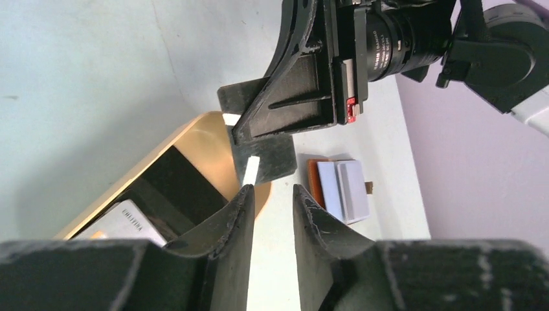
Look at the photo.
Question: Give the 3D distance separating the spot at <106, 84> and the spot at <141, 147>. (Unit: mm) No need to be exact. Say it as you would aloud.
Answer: fifty-six millimetres

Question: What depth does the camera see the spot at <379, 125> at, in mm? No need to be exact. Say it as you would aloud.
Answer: six hundred ten millimetres

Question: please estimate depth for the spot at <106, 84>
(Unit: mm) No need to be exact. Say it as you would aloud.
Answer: two hundred twenty-one millimetres

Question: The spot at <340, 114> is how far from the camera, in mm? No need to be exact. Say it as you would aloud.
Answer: two hundred nineteen millimetres

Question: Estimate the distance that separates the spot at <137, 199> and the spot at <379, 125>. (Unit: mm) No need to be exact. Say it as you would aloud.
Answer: five hundred thirty-seven millimetres

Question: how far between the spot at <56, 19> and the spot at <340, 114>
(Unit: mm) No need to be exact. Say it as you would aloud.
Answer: two hundred twenty-five millimetres

